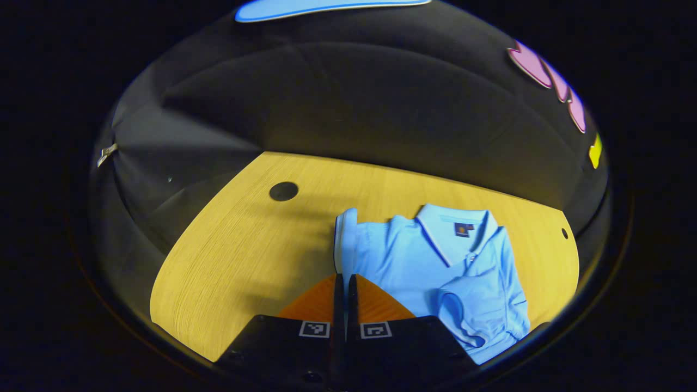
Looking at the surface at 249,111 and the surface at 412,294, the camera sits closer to the surface at 412,294.
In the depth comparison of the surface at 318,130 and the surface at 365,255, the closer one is the surface at 365,255.
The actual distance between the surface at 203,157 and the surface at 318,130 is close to 30.9 centimetres.
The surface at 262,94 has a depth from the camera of 22.8 centimetres.
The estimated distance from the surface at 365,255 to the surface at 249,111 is 36.2 centimetres.
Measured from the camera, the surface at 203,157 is 31.5 centimetres away.
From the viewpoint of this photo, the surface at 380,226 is 25.4 centimetres away.
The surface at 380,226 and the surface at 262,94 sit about 32.6 centimetres from each other.
